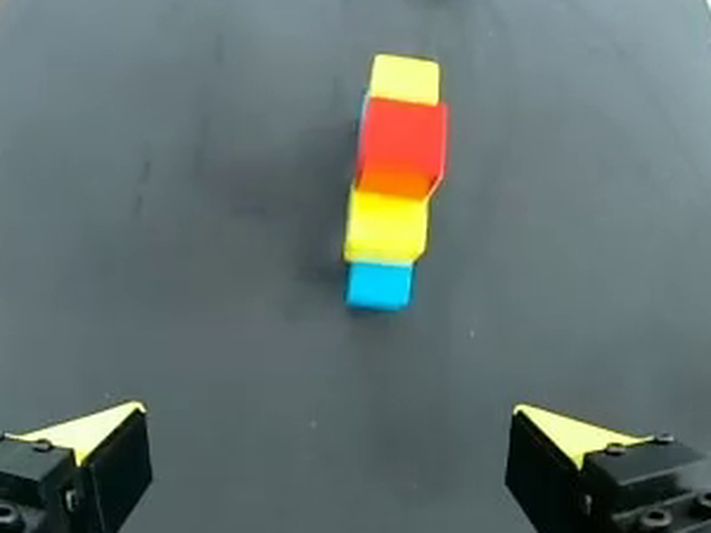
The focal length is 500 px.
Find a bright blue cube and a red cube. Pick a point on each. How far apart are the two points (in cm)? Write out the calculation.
Bright blue cube: at (375, 285), depth ≈ 25.5 cm
Red cube: at (401, 155), depth ≈ 18.1 cm
Difference across the image ≈ 5.6 cm
Depth difference = 25.5 - 18.1 = 7.4 cm
Total distance = sqrt(difference across the image^2 + depth difference^2) = sqrt(5.6^2 + 7.4^2) = 9.3 cm
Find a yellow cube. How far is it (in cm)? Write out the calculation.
Position in the image: (385, 226)
Edge pixels: (347, 225), (424, 234)
Span in the image = sqrt((424 - 347)^2 + (234 - 225)^2) = 78 px
True span ≈ 3.2 cm
Depth = focal length * true span / span in the image = 500 * 3.2 / 78 = 20.5 cm
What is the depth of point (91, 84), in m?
0.315
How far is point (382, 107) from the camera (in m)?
0.186
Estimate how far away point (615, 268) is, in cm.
29.6
